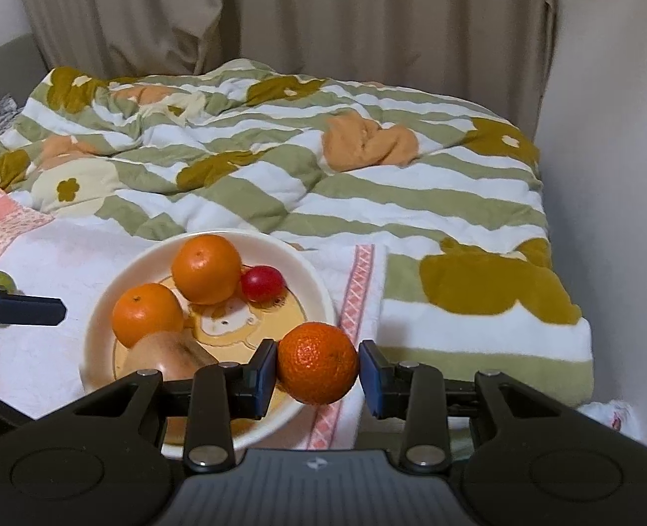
distance camera to the surface at 618,384 (inches) = 19.4
distance camera to the surface at 295,286 (inches) = 12.0
distance camera to the surface at 76,33 (inches) = 44.8
distance camera to the surface at 601,74 (inches) = 23.4
distance camera to the surface at 456,190 (inches) = 27.7
distance camera to the surface at 325,240 (inches) = 24.4
the surface at 624,216 depth (from camera) (inches) = 21.6
